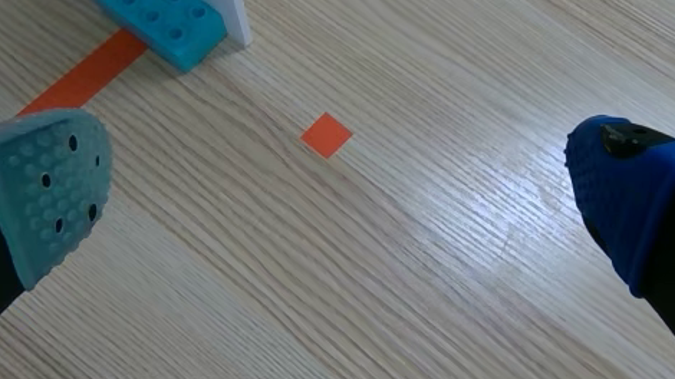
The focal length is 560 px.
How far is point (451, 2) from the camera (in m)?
0.343
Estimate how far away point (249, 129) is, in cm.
29.3
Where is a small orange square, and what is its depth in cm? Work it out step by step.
Position in the image: (326, 134)
Endpoints: (313, 149), (339, 122)
Size in the image = √((339 - 313)² + (149 - 122)²) = 37 px
Physical size ≈ 2.0 cm
Depth = focal length × physical size / size in the image = 560 × 2.0 / 37 = 30.3 cm
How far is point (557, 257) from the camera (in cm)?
28.8
